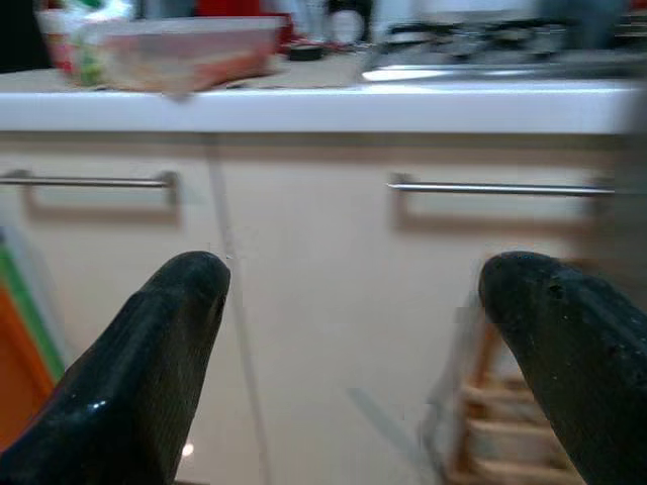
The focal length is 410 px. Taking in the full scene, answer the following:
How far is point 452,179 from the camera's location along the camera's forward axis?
0.413 metres

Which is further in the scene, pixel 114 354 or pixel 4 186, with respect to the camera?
pixel 4 186

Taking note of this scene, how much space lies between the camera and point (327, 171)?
0.434 meters

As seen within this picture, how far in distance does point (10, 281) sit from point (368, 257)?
1.629 ft

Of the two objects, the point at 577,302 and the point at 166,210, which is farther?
the point at 166,210

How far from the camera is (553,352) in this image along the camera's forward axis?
7.7 cm

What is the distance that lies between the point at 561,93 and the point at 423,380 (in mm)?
383

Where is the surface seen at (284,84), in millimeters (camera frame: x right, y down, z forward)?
(-41, -162, 430)

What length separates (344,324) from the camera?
52.9 centimetres

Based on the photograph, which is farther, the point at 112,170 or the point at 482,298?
the point at 112,170

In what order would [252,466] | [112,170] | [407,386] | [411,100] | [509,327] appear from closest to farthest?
[509,327]
[411,100]
[112,170]
[407,386]
[252,466]

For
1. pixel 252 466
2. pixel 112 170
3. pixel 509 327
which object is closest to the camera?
pixel 509 327

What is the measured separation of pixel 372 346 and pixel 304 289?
12.0 centimetres

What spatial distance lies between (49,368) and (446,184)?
654mm

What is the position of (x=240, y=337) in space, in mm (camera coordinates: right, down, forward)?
(-117, 139, 571)

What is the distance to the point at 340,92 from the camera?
39.0 cm

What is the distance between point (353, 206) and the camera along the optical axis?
446 millimetres

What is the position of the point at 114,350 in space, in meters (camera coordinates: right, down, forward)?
(-0.031, 0.017, 0.061)

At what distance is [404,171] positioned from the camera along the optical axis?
417 mm

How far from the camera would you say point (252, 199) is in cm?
46.7

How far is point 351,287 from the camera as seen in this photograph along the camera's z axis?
49.9cm

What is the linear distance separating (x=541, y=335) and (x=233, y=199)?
1.384 ft

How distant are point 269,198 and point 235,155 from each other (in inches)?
2.37
